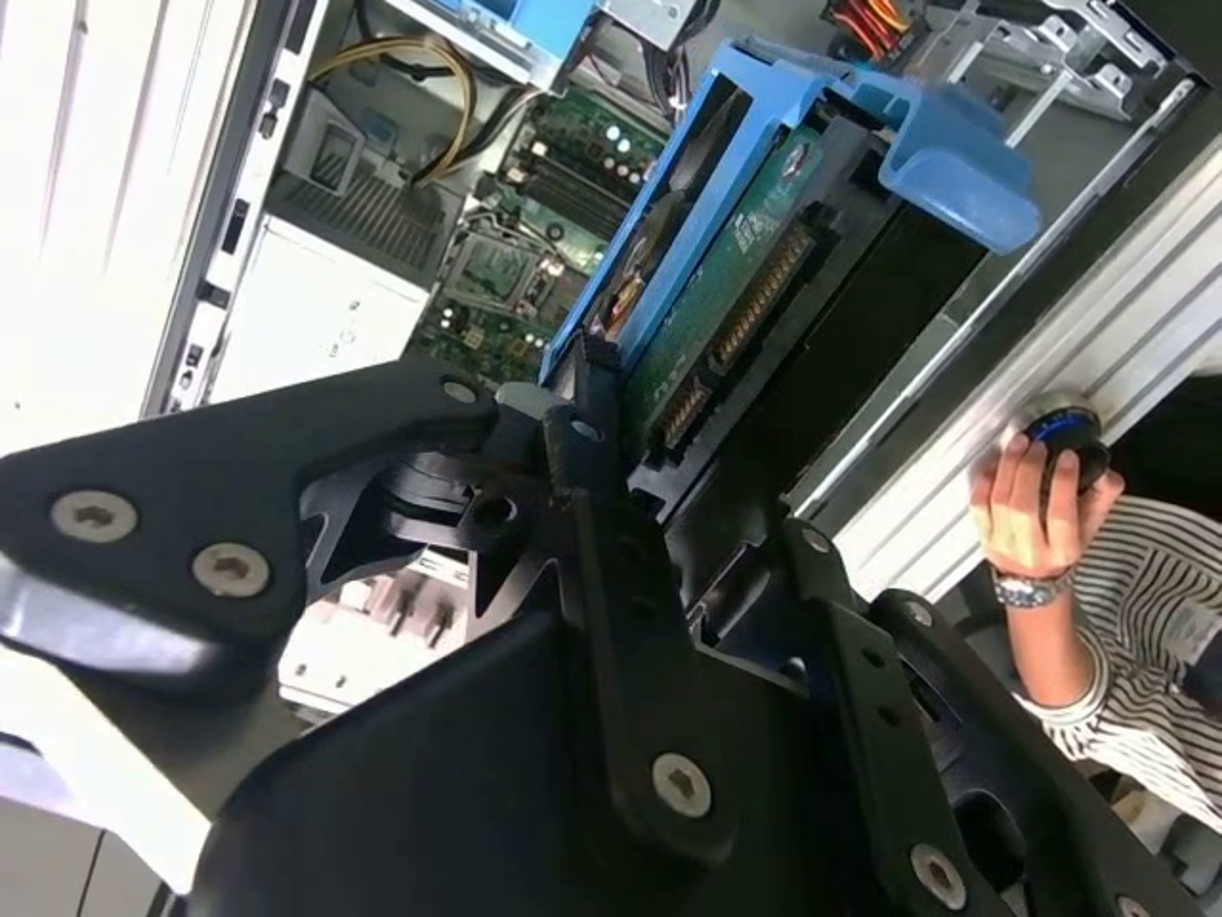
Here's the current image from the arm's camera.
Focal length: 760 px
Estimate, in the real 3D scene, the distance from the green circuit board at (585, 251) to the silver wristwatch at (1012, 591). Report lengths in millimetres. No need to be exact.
485 millimeters

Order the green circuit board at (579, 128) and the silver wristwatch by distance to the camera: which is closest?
the green circuit board

